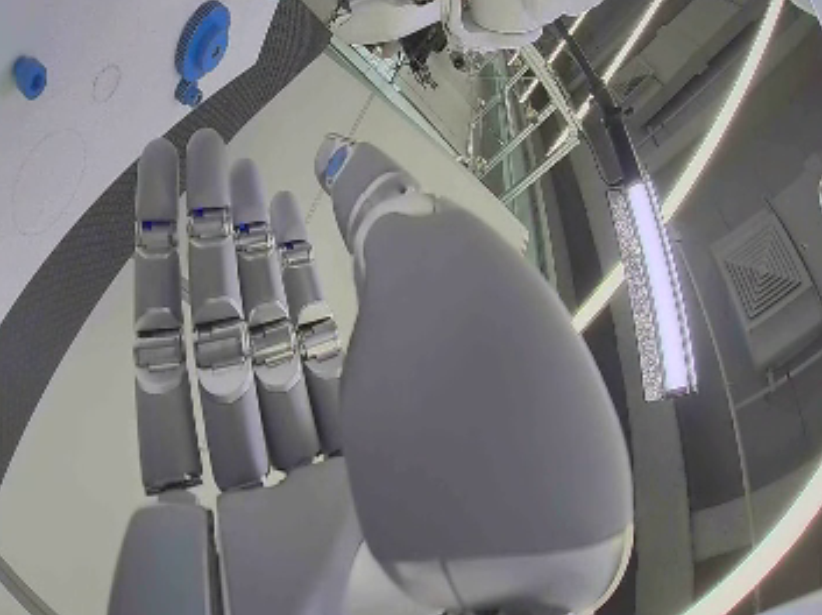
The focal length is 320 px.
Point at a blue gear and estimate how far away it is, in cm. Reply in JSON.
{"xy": [203, 40], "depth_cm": 21.4}
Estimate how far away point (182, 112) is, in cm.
28.0
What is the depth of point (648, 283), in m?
0.496
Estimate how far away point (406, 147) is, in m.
1.319
